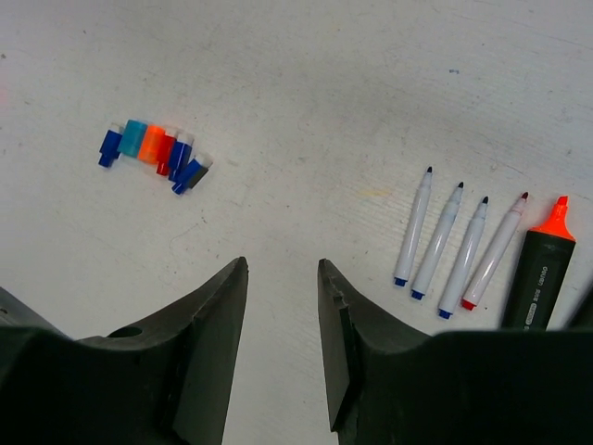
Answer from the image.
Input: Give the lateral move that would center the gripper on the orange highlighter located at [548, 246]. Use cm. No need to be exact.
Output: Taken left-right from the claw, the orange highlighter located at [548, 246] is located 16 centimetres to the right.
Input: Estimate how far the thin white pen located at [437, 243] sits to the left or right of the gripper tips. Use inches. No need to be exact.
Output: Measured left/right from the fingertips, the thin white pen located at [437, 243] sits 4 inches to the right.
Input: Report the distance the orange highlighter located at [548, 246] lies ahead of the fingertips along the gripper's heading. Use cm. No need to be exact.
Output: To be level with the orange highlighter located at [548, 246], the gripper must still advance 5 centimetres.
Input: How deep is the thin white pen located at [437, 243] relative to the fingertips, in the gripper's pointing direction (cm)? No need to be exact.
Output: Ignoring sideways offset, the thin white pen located at [437, 243] is ahead of the fingertips along the tool axis by 7 centimetres.
